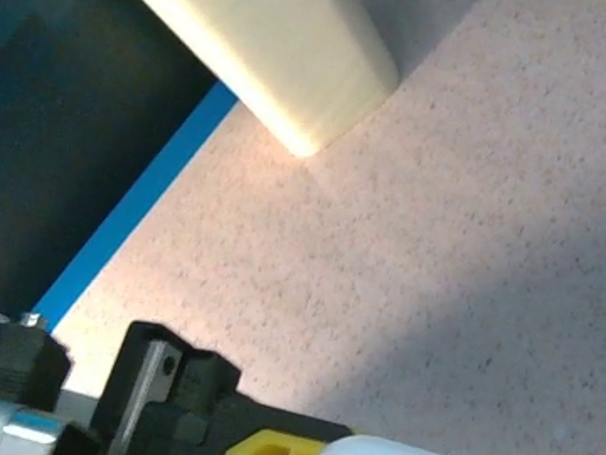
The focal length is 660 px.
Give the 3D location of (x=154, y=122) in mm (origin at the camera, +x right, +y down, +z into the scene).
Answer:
(-153, -109, 731)

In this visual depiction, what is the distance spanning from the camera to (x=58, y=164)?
2.242ft

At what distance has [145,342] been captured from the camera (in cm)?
20.0

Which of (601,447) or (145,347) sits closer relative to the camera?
(145,347)

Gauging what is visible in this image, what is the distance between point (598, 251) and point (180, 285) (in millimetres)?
352

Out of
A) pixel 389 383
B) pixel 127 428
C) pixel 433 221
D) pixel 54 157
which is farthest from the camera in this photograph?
pixel 54 157

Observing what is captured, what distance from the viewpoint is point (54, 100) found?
0.660m

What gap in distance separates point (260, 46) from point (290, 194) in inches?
5.09

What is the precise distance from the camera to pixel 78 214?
28.15 inches

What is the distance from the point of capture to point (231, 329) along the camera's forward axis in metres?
0.531

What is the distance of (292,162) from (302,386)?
0.712 feet

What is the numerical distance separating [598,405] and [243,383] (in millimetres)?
258

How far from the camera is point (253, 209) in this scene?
1.948 ft

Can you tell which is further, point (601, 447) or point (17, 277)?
point (17, 277)

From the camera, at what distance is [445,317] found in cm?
43.2

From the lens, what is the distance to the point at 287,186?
58.6 cm

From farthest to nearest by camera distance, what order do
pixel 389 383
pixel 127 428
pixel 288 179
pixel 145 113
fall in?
1. pixel 145 113
2. pixel 288 179
3. pixel 389 383
4. pixel 127 428

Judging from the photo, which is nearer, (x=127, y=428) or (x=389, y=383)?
(x=127, y=428)

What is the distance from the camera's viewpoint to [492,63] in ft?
1.749

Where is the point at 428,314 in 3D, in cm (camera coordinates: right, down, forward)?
(8.5, 5.9, 43.9)

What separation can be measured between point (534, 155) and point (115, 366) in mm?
356

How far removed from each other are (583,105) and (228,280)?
1.025 feet

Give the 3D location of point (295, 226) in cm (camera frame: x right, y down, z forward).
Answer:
(-0.5, 0.0, 55.4)
